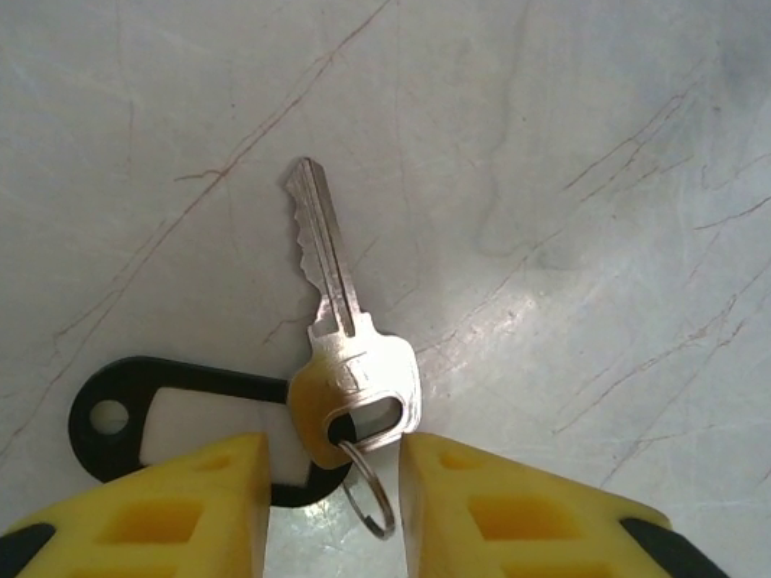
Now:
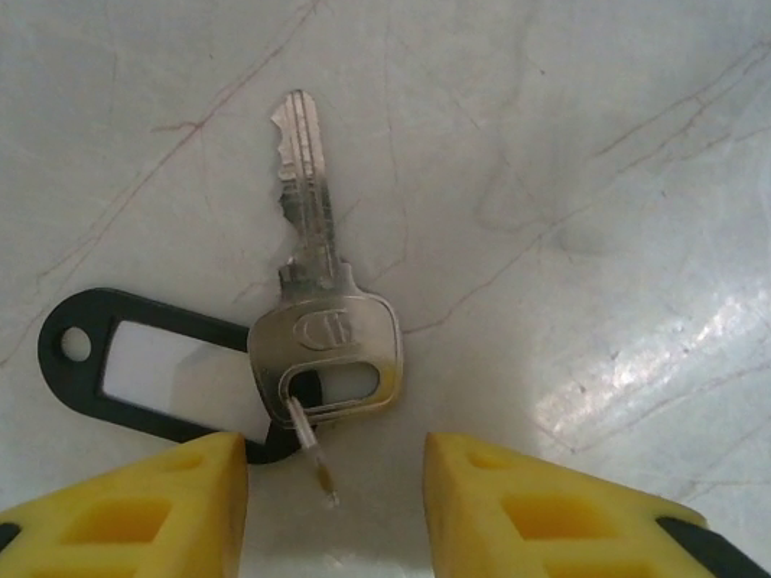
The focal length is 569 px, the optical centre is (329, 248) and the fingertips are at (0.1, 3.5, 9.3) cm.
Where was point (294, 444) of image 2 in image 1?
[332, 483]
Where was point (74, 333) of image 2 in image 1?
[106, 405]
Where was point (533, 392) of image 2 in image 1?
[523, 390]
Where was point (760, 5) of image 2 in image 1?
[675, 66]
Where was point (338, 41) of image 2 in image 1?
[354, 92]
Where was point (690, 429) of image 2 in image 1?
[635, 401]
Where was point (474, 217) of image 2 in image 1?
[473, 246]
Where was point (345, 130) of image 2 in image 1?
[363, 174]
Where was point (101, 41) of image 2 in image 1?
[116, 88]
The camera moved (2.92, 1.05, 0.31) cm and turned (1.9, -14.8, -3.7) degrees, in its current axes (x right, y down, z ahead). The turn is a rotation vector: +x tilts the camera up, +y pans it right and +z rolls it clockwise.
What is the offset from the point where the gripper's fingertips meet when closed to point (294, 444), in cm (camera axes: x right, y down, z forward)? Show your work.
Same point in image 1: (332, 483)
Lens distortion: small
With the camera's turn undone = (332, 483) rotated by (-1.9, 14.8, 3.7) degrees = (467, 518)
Parallax in x = 467 - 294 = 173 px
Pixels from centre = 467 - 329 = 138 px
Depth = (focal length × move right - pixels from centre × move ahead) / parallax = (569 × 2.92 - 138 × 0.31) / 173 = (1661.48 - 42.78) / 173 = 1618.7 / 173 = 9.4 cm
Right of the camera = (x - centre x) × depth / focal length = (294 - 329) × 9.4 / 569 = -0.6 cm
Down from the camera = (y - centre y) × depth / focal length = (444 - 248) × 9.4 / 569 = 3.2 cm
From the fingertips = (right, down, depth) - fingertips = (-0.6, 3.2, 9.4) - (0.1, 3.5, 9.3) = (-0.7, -0.3, 0.1) cm
Between the fingers? yes
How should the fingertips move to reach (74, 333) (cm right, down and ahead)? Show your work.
Same point in image 1: (106, 405)
Lens distortion: small
With the camera's turn undone = (106, 405) rotated by (-1.9, 14.8, 3.7) degrees = (252, 405)
Parallax in x = 252 - 74 = 178 px
Pixels from centre = 252 - 329 = -77 px
Depth = (focal length × move right - pixels from centre × move ahead) / parallax = (569 × 2.92 - (-77) × 0.31) / 178 = (1661.48 - (-23.87)) / 178 = 1685.35 / 178 = 9.5 cm
Right of the camera = (x - centre x) × depth / focal length = (74 - 329) × 9.5 / 569 = -4.3 cm
Down from the camera = (y - centre y) × depth / focal length = (333 - 248) × 9.5 / 569 = 1.4 cm
From the fingertips = (right, down, depth) - fingertips = (-4.3, 1.4, 9.5) - (0.1, 3.5, 9.3) = (-4.4, -2.1, 0.2) cm
Between the fingers? no
